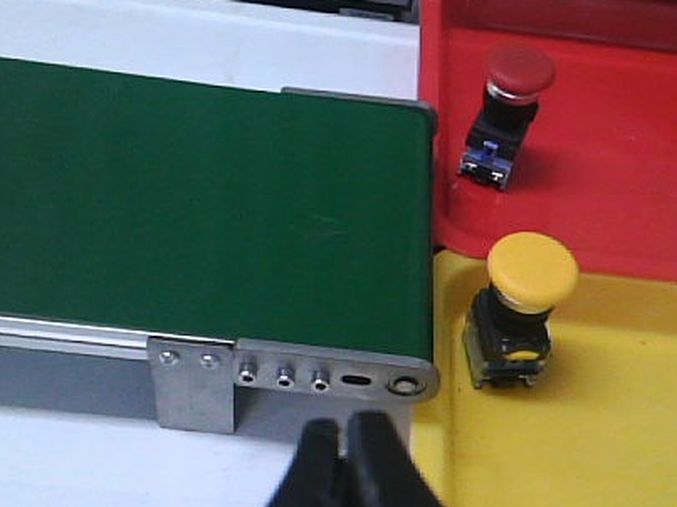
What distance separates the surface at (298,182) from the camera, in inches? Roughly 14.8 in.
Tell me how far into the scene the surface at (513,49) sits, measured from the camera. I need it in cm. Roughly 44.1 cm.
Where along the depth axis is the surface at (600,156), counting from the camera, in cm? Roughly 50.6 cm.
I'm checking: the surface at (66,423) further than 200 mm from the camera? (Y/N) Y.
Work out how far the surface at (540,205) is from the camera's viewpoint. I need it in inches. Roughly 18.7 in.
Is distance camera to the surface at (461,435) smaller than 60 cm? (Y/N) Y.
